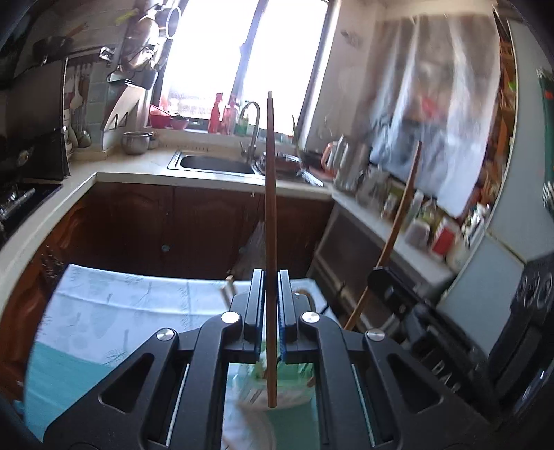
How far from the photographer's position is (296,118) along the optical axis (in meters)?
1.353

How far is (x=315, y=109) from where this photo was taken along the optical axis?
1.219 metres

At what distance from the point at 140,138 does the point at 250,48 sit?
2.870ft

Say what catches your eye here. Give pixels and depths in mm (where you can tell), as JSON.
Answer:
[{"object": "green carton holder", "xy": [262, 384]}, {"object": "dark brown chopstick", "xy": [270, 207], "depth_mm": 134}, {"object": "sink", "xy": [215, 162], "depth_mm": 1035}]

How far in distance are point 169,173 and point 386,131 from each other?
1135 mm

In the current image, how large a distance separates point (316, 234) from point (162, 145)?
984mm

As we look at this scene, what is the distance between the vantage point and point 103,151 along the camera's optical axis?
2.330 feet

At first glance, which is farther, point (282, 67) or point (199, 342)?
point (282, 67)

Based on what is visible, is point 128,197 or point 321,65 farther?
point 321,65

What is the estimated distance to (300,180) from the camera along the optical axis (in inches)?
42.35

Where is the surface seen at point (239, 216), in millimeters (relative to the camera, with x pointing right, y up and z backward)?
(-134, 7, -850)

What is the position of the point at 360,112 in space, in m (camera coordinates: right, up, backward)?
(0.578, 0.698, -1.189)

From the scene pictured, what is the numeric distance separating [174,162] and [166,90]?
60.8 centimetres

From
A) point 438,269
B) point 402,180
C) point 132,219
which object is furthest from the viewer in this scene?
point 402,180

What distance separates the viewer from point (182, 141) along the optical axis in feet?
3.575

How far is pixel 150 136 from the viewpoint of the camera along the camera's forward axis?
3.275ft

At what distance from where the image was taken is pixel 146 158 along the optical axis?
0.849 meters

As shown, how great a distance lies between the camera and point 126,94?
0.676 m
